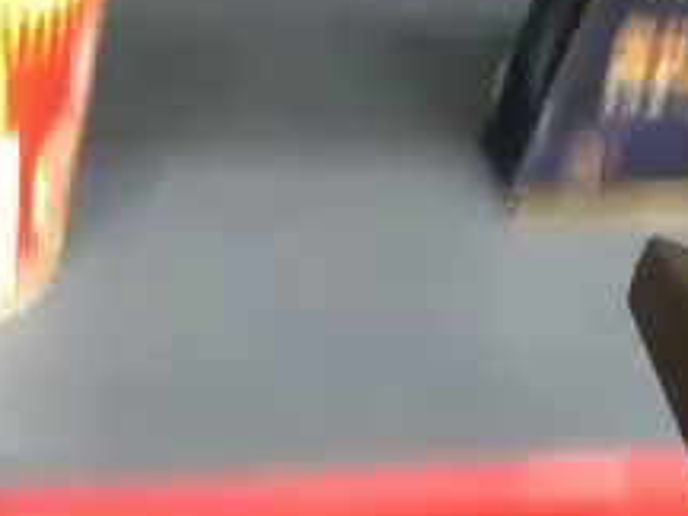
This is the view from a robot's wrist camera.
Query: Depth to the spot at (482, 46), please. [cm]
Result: approximately 41.9 cm
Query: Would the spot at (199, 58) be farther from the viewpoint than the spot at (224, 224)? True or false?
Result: true
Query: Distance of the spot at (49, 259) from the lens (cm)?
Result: approximately 28.1 cm
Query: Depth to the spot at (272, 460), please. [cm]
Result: approximately 25.7 cm
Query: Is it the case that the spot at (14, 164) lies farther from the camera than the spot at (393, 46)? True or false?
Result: false
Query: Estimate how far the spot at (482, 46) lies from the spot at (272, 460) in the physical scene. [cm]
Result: approximately 21.9 cm
